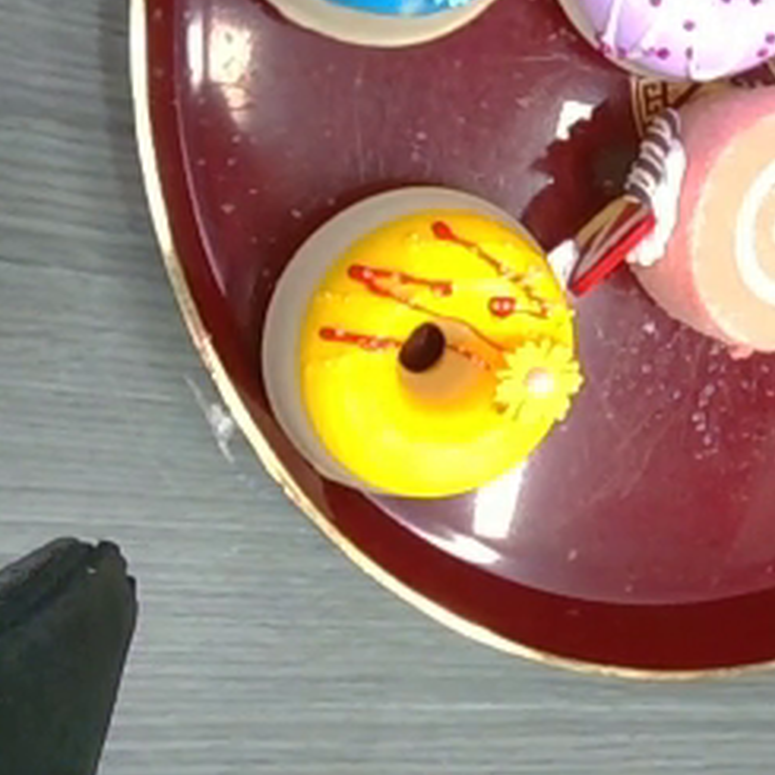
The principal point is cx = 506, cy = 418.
position of the yellow donut wrt camera, x right, y down, z forward, units inches? -> [-0.7, -0.5, 10.9]
